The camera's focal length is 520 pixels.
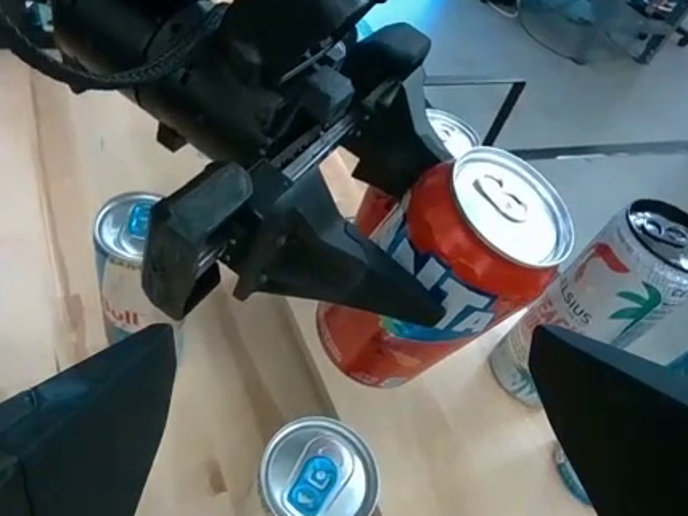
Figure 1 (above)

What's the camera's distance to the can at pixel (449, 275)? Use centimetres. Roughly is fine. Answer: 19
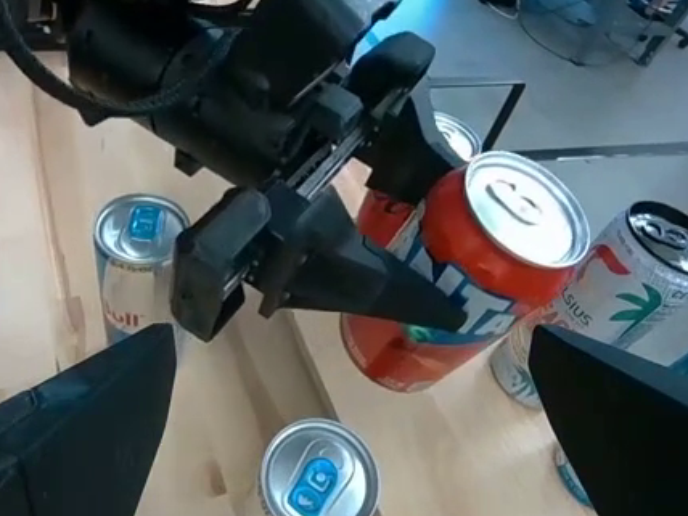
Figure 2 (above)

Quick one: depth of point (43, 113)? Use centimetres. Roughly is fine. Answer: 50
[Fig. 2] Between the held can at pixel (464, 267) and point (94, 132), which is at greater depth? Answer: point (94, 132)
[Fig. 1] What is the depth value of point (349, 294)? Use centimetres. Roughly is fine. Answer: 20
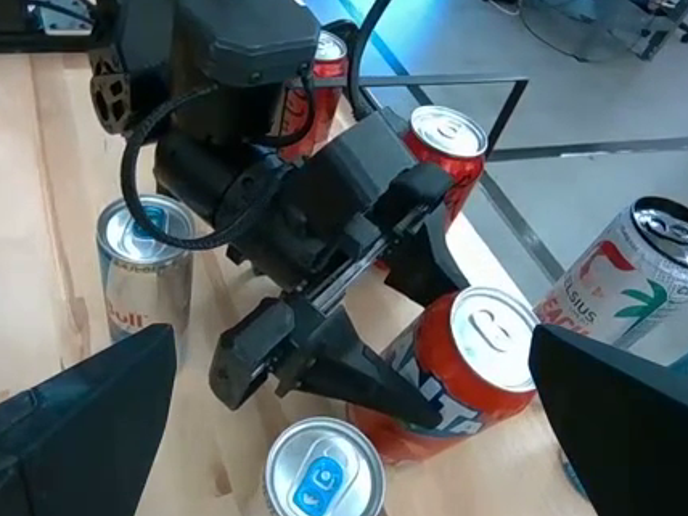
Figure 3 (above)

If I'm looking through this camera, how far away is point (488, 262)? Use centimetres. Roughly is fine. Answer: 46
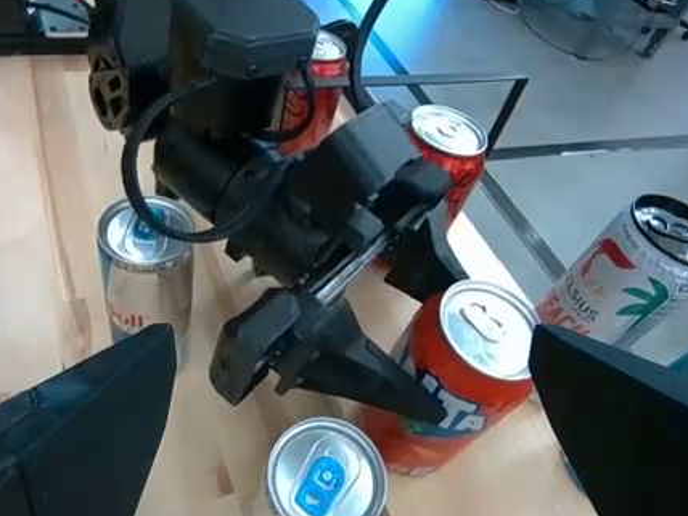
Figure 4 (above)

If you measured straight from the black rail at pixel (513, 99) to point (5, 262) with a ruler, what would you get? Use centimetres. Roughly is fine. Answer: 42
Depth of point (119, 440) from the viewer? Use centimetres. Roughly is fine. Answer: 8
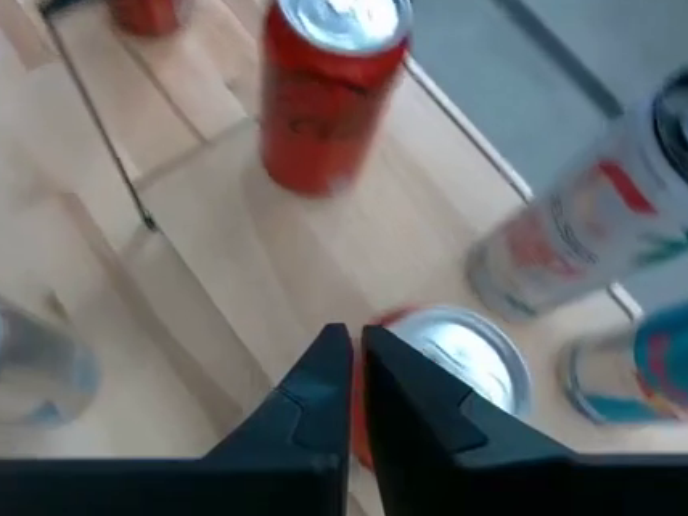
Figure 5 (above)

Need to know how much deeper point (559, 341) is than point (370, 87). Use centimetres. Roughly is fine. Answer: 9
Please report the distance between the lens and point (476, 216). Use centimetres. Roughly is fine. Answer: 33
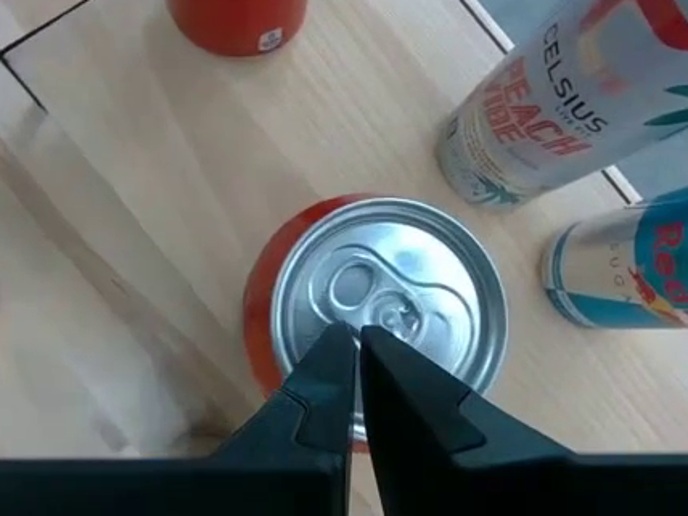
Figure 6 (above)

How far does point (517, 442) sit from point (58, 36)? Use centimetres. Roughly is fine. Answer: 26
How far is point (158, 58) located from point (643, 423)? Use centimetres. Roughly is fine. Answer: 29
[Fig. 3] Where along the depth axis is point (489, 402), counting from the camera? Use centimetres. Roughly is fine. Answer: 23
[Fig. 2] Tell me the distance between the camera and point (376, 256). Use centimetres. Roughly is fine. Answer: 19
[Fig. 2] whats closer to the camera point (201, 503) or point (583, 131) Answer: point (201, 503)
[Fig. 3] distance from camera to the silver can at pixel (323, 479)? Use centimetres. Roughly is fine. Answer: 22
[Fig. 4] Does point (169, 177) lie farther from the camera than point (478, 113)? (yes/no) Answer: no
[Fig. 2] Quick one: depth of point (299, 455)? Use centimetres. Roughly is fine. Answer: 22
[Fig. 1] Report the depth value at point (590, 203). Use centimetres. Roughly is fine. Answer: 217
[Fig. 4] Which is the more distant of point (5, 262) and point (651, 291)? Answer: point (5, 262)
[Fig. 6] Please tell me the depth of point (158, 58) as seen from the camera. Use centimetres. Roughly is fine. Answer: 24
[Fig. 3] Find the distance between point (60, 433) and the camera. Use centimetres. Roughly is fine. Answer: 6
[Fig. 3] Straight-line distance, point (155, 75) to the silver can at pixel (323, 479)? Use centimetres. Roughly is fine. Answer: 22
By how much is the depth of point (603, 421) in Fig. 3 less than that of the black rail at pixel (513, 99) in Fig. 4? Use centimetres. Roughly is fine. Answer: 34
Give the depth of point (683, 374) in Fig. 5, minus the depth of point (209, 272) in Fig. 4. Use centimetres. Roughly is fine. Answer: -22
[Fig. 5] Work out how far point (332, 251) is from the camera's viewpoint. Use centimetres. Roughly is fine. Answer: 31
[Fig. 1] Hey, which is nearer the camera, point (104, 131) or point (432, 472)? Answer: point (432, 472)
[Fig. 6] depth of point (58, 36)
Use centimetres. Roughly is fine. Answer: 23
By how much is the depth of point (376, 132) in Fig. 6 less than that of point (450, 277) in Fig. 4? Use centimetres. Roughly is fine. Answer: 4
